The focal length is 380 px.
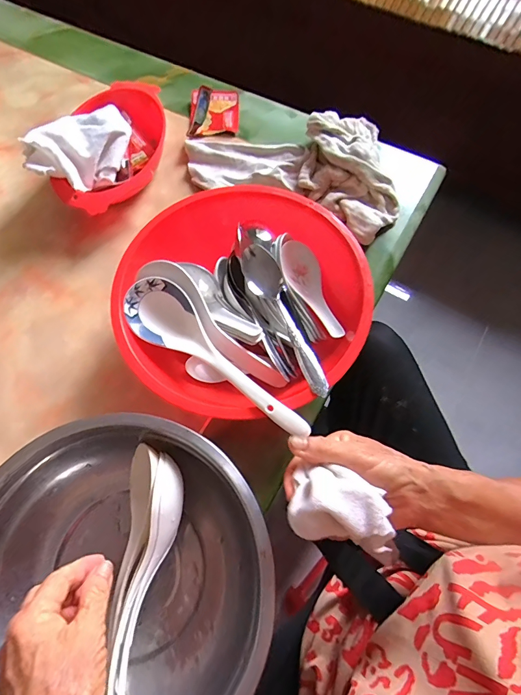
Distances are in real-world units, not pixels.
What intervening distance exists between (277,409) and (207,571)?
0.17 meters

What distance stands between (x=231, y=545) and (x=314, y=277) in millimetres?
285

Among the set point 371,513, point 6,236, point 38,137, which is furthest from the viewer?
point 6,236

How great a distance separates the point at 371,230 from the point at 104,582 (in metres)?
0.44

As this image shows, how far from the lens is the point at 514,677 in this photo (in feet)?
0.65

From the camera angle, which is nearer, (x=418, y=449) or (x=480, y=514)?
(x=480, y=514)

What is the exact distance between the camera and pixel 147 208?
507 mm

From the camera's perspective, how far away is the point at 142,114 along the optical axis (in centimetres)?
52.7

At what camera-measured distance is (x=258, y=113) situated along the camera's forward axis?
55.9 centimetres

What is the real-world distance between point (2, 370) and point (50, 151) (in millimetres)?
256

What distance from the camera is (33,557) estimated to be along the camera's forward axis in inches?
13.60

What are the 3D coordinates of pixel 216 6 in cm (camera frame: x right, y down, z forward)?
(-10.8, -82.9, 92.4)

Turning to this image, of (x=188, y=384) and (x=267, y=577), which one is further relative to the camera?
(x=188, y=384)

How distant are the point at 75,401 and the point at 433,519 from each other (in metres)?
0.37

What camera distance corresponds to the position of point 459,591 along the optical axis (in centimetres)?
26.6

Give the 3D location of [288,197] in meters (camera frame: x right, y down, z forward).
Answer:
(0.029, -0.160, 0.404)

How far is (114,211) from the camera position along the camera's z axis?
1.652 ft

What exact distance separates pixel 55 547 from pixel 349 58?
1002 mm

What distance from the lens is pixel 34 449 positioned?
13.22 inches

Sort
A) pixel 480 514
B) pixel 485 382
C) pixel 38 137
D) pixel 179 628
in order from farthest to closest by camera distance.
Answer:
pixel 485 382
pixel 38 137
pixel 179 628
pixel 480 514

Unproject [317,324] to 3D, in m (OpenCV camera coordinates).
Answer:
(0.059, -0.024, 0.397)

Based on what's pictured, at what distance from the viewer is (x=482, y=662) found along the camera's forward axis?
21.8 cm

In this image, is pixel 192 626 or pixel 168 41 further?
pixel 168 41
